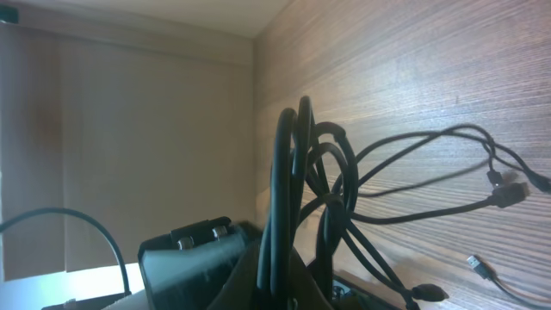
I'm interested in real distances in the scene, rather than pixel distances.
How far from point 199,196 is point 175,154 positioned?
0.552ft

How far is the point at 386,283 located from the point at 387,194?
0.172 m

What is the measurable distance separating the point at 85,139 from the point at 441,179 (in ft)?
3.075

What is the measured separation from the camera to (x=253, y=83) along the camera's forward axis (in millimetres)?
1048

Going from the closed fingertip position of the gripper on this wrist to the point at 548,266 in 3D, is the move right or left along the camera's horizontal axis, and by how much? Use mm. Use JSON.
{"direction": "right", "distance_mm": 326}

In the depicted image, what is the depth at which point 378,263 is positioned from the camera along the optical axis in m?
0.549

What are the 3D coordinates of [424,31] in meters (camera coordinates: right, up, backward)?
(0.254, 0.205, -0.461)

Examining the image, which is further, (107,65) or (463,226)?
(107,65)

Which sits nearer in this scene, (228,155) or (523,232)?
(523,232)

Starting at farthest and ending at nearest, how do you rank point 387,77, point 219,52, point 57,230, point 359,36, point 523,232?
point 219,52, point 57,230, point 359,36, point 387,77, point 523,232

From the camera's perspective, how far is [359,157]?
59.2cm

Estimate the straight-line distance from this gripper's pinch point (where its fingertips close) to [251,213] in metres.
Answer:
0.977

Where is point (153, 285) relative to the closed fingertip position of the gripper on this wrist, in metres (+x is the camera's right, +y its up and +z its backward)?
(-0.065, -0.038, -0.058)

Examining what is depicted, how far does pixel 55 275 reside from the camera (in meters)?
0.878

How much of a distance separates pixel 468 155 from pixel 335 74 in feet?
1.145

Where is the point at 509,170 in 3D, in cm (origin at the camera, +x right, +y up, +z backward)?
(30.9, -2.0, -36.0)

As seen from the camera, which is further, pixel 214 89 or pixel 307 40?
pixel 214 89

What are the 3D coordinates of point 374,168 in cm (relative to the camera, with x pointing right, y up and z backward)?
(20.5, -2.8, -55.7)

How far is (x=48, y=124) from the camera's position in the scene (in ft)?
2.661

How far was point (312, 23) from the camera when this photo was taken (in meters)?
0.740

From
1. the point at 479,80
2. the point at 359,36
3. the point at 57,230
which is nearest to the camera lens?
the point at 479,80

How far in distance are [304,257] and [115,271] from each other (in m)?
0.652

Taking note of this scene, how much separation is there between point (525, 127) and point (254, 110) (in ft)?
2.670

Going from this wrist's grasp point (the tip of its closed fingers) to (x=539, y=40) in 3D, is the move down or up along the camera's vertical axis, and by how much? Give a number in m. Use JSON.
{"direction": "up", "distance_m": 0.173}

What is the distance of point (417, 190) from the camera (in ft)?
1.560

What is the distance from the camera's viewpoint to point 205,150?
0.981 m

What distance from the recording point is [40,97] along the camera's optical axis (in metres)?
0.803
